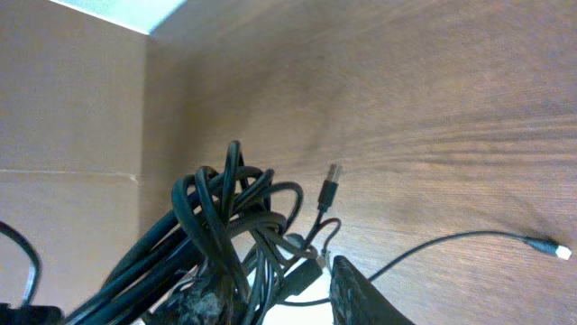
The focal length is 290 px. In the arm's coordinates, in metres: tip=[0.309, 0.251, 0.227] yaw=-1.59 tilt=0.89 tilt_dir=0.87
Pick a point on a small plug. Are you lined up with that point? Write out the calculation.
Small plug: pixel (334, 177)
Where the gripper would land, going straight down: (466, 216)
Error right in the picture ≈ -0.145 m
Error up in the picture ≈ 0.038 m
Picture right, in the arm's axes = (cos(yaw), sin(yaw)) = (cos(-1.59), sin(-1.59)) = (-0.019, -1.000)
Picture up, in the arm's axes = (-sin(yaw), cos(yaw)) = (1.000, -0.019)
Move = error right * picture right + error up * picture up = -0.145 * (-0.019, -1.000) + 0.038 * (1.000, -0.019) = (0.041, 0.144) m
Target = tip + move = (0.309, 0.251) + (0.041, 0.144) = (0.350, 0.395) m
Distance to move = sqrt(0.041^2 + 0.144^2) = 0.150 m
Lined up (within 0.02 m)? 0.150 >= 0.02, so no
